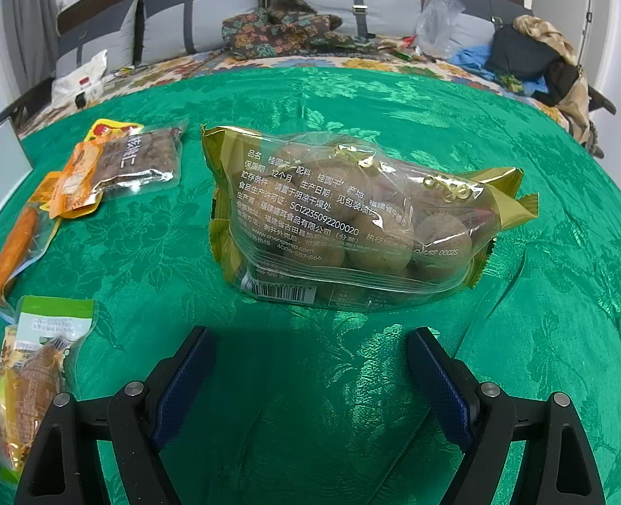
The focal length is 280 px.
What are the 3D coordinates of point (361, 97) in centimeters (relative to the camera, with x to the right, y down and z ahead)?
(5.8, -17.4, 28.0)

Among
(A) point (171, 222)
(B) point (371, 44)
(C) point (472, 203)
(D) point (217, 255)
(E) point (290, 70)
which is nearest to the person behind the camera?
(C) point (472, 203)

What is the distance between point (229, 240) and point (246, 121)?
179mm

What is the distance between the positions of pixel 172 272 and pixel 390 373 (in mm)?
116

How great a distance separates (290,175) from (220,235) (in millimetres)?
51

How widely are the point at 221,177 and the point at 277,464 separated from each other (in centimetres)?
10.4

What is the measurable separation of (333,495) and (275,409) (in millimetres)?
41

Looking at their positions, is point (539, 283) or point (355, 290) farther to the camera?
point (539, 283)

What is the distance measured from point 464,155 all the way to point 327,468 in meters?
0.24

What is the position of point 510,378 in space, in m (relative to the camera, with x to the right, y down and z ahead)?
(0.092, 0.057, 0.095)

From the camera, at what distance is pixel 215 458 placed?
0.08m

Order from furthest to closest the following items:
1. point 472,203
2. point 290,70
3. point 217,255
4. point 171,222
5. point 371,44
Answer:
1. point 371,44
2. point 290,70
3. point 171,222
4. point 217,255
5. point 472,203

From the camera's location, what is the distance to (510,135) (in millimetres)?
249

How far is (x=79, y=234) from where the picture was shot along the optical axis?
156 millimetres

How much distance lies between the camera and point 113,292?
127 mm

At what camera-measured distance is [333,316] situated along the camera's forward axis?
120 mm

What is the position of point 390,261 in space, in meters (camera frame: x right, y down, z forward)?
(0.025, 0.003, 0.087)

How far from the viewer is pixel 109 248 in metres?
0.15

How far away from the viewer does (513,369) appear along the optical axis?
0.10 meters

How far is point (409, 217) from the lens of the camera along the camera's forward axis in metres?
0.08

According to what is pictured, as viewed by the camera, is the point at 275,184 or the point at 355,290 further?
the point at 355,290

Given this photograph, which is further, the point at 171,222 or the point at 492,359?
the point at 171,222

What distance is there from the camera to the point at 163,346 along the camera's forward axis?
110 mm
